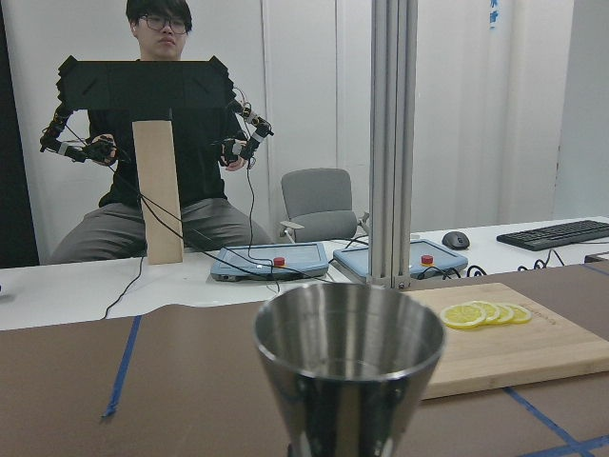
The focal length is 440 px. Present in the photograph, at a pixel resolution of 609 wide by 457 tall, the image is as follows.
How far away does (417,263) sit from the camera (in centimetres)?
110.3

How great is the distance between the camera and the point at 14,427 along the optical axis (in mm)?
423

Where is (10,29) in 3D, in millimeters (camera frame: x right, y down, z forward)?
(-1395, -958, 2081)

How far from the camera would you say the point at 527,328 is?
0.555 meters

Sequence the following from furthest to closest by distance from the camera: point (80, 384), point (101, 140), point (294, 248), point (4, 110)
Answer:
point (4, 110), point (101, 140), point (294, 248), point (80, 384)

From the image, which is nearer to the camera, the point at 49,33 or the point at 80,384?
the point at 80,384

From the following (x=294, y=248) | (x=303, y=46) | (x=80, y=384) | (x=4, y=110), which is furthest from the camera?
(x=303, y=46)

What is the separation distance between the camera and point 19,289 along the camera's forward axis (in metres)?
1.077

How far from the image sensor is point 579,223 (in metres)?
1.521

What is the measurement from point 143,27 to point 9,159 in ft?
3.880

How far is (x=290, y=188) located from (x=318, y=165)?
347mm

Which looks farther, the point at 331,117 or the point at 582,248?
the point at 331,117

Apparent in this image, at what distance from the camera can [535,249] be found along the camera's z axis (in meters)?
1.283

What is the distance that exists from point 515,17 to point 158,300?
241.0 cm

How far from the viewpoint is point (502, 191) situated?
2635 mm

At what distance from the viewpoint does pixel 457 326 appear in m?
0.558

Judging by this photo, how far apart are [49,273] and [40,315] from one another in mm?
303

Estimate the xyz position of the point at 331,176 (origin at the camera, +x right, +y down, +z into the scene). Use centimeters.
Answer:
(15.0, -30.7, 249.2)

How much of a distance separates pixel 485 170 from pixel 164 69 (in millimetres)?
2177

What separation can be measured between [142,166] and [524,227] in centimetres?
126.9

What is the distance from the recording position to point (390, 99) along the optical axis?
2.113 feet

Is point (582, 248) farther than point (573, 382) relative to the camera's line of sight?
Yes

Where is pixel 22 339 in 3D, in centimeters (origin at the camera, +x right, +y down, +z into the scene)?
(-38.5, 14.8, 60.0)
